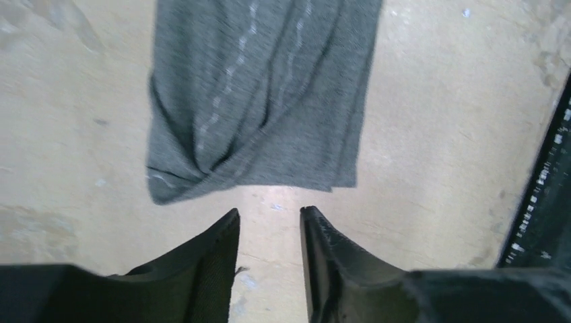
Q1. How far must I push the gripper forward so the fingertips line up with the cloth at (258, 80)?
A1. The approach depth from the fingertips to the cloth at (258, 80) is about 10.2 cm.

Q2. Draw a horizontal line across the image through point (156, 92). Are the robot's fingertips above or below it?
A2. In the image, the robot's fingertips are below point (156, 92).

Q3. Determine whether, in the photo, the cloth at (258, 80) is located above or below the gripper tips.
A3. The cloth at (258, 80) appears above the gripper tips in the photo.

